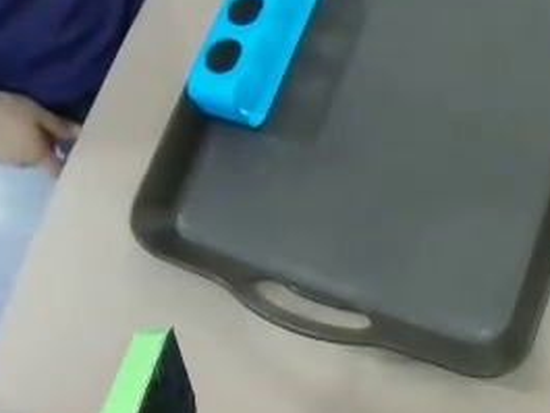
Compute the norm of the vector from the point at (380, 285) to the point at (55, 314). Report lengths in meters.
0.250
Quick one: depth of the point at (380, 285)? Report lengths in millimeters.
494
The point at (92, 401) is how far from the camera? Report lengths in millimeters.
536
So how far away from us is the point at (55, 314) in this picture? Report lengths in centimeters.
56.2
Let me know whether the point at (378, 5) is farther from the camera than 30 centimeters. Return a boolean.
True
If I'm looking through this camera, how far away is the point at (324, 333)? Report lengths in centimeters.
46.2
